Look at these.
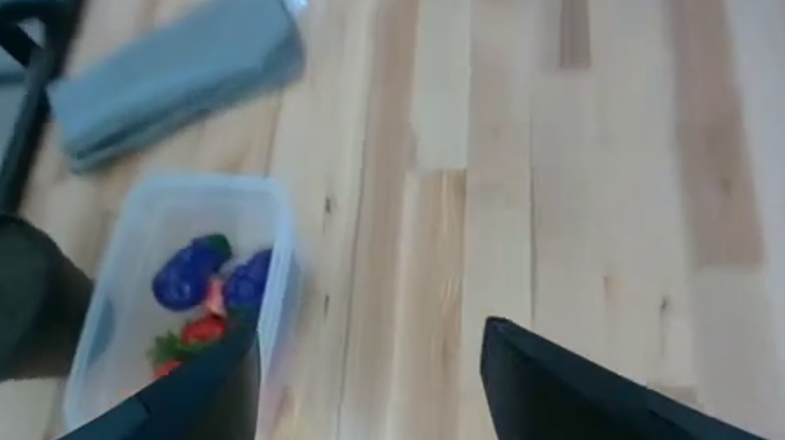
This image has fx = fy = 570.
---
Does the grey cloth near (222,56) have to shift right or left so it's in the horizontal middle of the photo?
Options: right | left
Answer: right
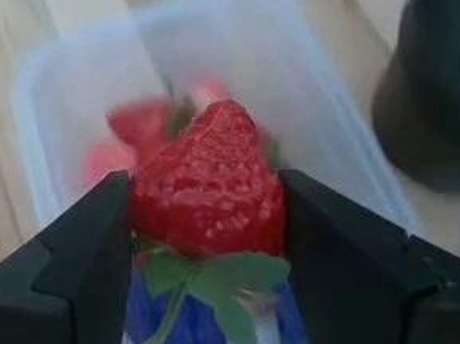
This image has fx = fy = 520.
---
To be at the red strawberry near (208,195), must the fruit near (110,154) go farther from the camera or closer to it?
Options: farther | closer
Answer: closer
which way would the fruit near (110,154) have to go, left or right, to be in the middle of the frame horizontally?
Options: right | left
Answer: right
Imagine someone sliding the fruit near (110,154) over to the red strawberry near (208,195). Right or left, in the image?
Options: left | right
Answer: right
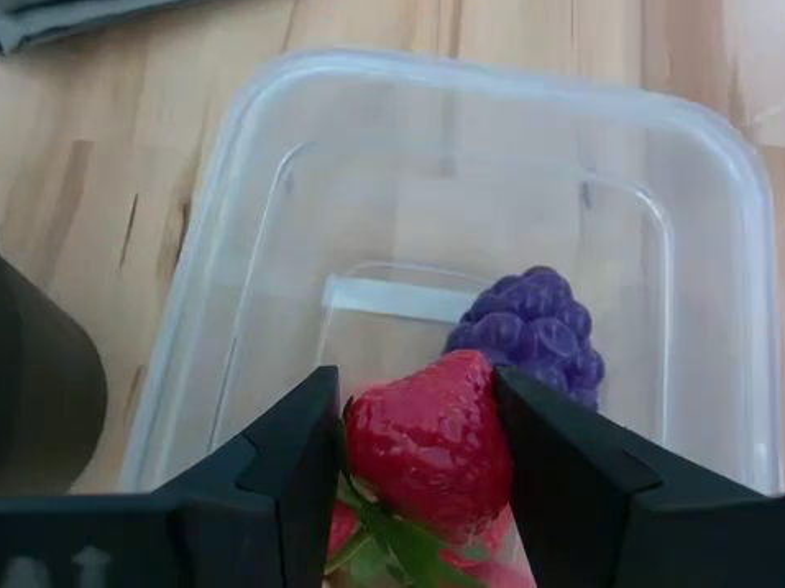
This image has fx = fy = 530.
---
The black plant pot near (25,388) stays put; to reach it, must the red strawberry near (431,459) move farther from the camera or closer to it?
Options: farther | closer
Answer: farther
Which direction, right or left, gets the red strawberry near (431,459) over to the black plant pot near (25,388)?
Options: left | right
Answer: left
